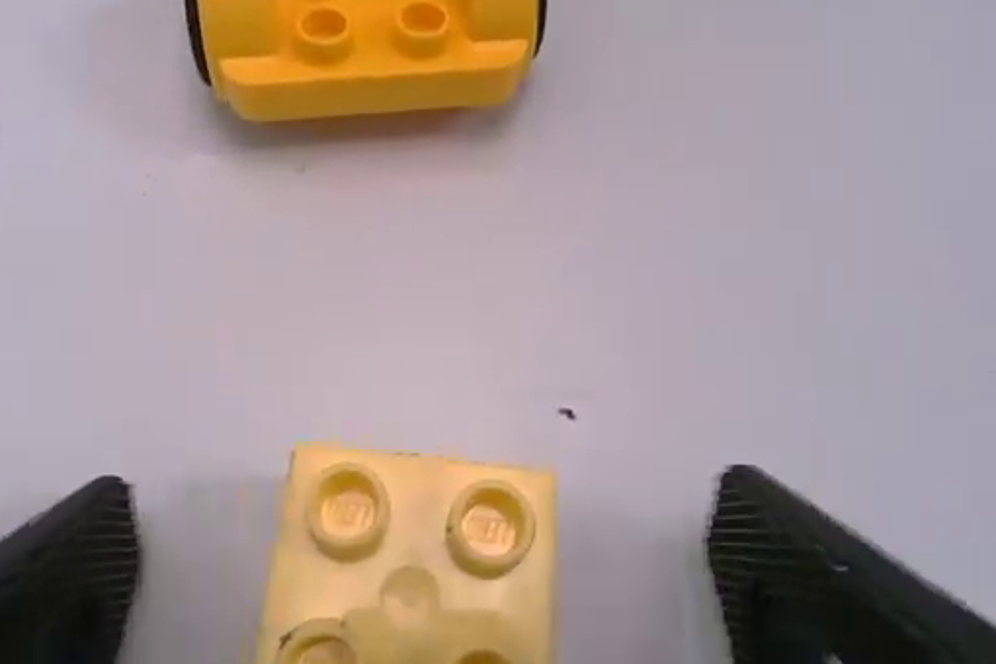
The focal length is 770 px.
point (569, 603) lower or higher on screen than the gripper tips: lower
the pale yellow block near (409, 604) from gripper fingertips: 1.5 centimetres
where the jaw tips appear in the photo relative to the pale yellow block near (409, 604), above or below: above
